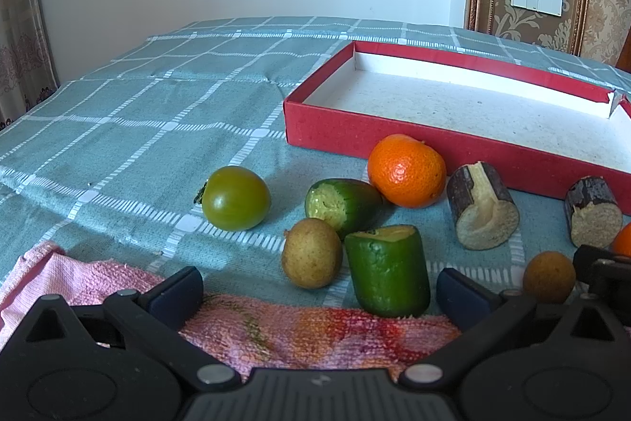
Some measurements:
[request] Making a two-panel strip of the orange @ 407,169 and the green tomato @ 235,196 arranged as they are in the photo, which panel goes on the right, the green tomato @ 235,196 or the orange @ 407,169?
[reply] The orange
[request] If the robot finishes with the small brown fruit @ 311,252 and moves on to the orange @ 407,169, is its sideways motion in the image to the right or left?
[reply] Right
